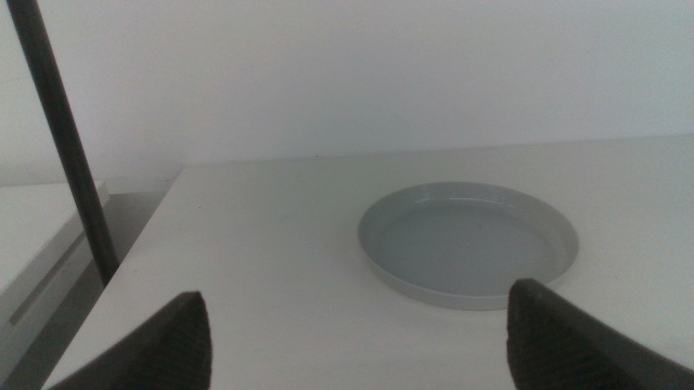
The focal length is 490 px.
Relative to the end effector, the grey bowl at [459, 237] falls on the right.
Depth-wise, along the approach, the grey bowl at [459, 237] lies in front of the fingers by 0.30 m.
